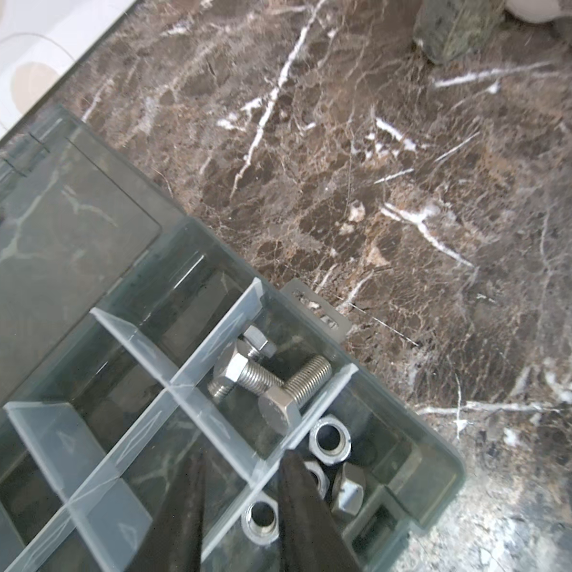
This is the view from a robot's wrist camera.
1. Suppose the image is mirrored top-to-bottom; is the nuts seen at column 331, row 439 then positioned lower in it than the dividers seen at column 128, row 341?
no
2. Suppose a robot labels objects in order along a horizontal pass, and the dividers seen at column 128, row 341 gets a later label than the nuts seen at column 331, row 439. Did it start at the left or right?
right
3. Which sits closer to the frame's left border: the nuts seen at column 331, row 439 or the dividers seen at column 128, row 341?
the dividers
